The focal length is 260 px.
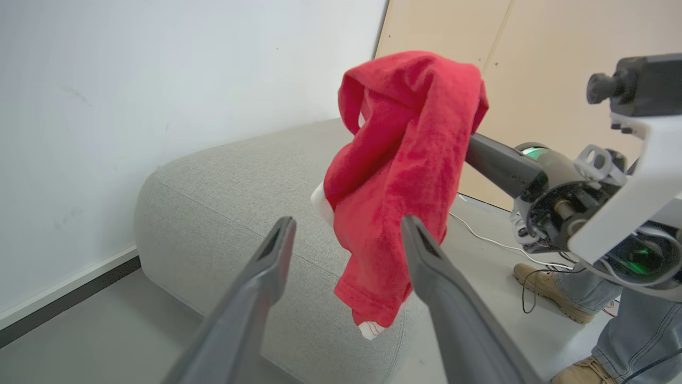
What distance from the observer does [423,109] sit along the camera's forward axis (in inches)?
5.16

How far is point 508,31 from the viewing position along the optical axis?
45.11 inches

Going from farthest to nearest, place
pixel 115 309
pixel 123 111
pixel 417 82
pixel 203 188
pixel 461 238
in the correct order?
pixel 461 238, pixel 115 309, pixel 123 111, pixel 203 188, pixel 417 82

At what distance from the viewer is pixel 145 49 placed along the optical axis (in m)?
0.487

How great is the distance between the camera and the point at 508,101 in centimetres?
125.1

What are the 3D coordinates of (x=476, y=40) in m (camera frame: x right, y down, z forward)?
(0.641, -0.776, 1.210)

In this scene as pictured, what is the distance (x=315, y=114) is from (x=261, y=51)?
0.459 meters

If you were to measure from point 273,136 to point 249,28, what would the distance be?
0.304m

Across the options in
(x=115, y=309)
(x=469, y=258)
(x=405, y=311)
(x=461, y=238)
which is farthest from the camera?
(x=461, y=238)

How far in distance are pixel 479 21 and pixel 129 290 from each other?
1664mm

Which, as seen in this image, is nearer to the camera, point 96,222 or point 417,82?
point 417,82

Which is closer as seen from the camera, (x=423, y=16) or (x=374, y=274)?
(x=374, y=274)

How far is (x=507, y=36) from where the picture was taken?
1.154 metres

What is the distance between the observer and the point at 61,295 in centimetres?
49.7

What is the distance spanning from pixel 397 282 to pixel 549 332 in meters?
0.977

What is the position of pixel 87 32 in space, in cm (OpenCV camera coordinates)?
(-41.7, -28.0, 39.6)

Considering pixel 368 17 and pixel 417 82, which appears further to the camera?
pixel 368 17

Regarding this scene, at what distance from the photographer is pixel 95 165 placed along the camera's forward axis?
0.485 m

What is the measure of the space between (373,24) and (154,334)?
5.304 ft

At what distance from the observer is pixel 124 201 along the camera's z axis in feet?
1.862

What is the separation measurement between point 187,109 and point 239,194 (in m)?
0.346

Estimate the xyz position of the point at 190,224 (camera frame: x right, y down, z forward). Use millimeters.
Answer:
(-247, 35, 420)

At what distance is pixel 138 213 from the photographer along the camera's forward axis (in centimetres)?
46.9
